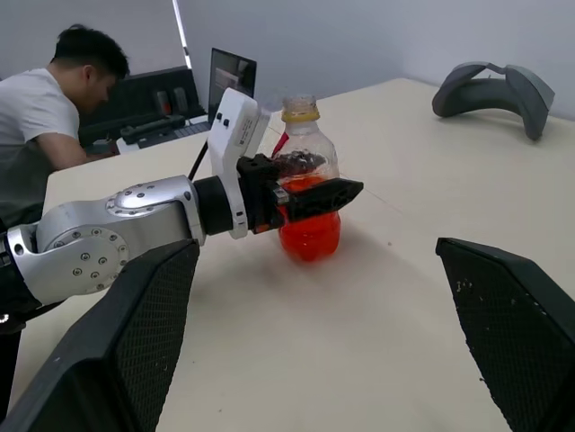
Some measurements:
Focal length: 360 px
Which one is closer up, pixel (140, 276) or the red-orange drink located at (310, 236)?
pixel (140, 276)
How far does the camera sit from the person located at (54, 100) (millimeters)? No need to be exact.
926 mm
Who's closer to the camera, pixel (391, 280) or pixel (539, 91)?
pixel (391, 280)
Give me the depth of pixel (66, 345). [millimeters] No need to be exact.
58 mm
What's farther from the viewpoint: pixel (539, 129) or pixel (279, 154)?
pixel (539, 129)
